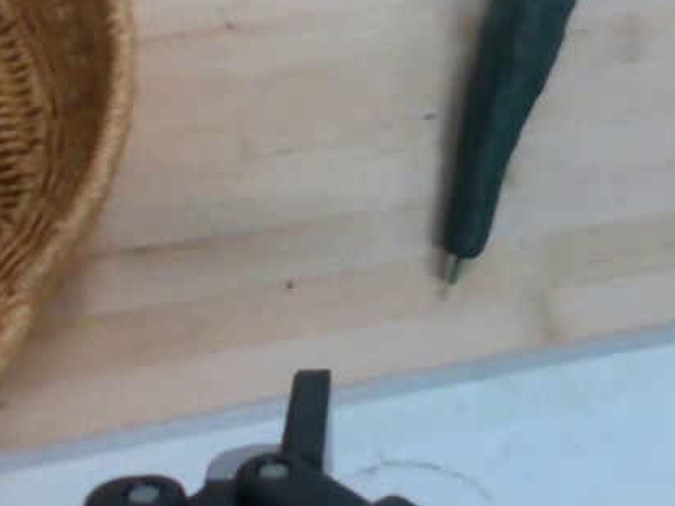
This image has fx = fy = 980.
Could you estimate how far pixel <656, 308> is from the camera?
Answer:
It's roughly 412 millimeters from the lens.
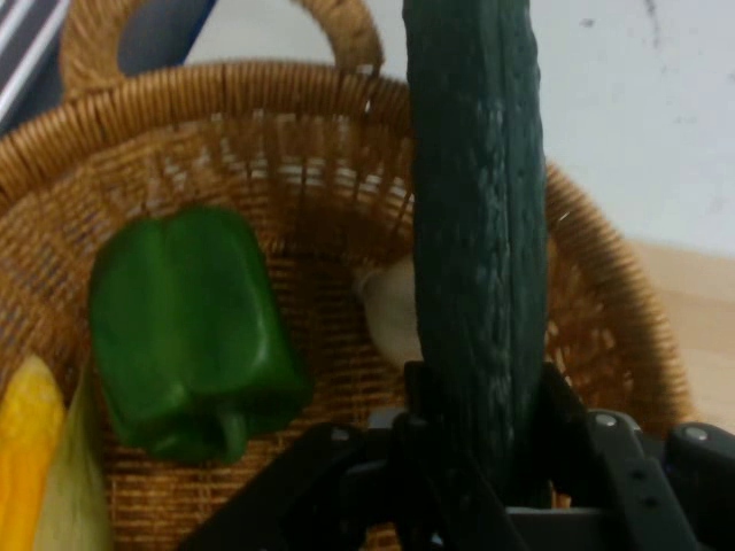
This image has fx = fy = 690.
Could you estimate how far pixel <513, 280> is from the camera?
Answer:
It's roughly 145 millimeters from the lens.
